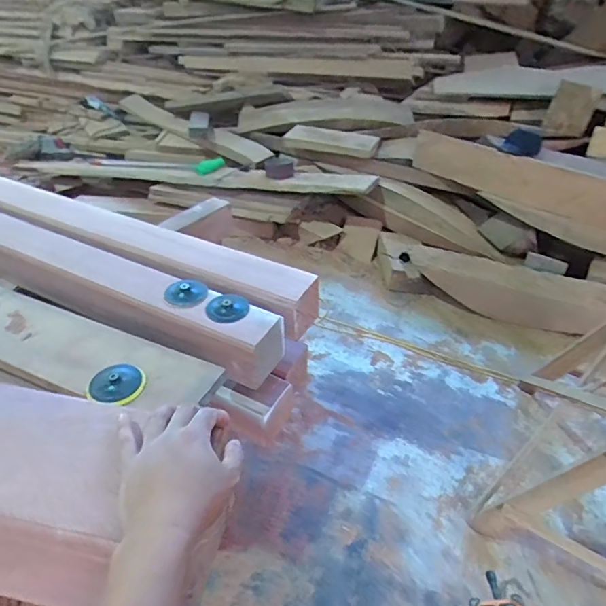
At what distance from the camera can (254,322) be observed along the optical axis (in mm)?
1450

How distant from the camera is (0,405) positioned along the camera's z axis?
1.740 feet

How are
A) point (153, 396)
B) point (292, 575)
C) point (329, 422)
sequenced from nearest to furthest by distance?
point (153, 396), point (292, 575), point (329, 422)

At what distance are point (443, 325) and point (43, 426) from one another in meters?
2.475

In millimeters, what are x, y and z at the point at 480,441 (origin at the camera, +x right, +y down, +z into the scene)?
(749, 583, 2012)

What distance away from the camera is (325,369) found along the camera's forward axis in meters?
2.380

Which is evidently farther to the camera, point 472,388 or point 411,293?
point 411,293

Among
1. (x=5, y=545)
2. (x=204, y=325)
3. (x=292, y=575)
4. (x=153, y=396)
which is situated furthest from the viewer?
(x=292, y=575)

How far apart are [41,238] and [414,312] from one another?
1.943 metres

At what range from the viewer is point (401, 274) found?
2.880m

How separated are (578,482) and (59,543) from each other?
132.1 cm

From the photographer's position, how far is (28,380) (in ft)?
4.417

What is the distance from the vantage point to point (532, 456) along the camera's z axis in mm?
1923

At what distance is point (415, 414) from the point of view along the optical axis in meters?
2.147

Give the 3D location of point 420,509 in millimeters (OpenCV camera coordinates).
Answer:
(428, 755, 1742)

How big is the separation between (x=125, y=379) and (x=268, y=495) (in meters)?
0.798

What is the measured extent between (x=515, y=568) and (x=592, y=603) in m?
0.227

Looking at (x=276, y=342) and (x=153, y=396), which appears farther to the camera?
(x=276, y=342)

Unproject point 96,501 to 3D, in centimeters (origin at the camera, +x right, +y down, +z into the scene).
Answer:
(-19.0, 18.3, 43.9)

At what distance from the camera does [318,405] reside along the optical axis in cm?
214.3

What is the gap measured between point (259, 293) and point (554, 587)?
4.392ft

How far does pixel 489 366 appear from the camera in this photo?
2.377 metres

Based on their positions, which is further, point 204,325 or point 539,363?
point 539,363
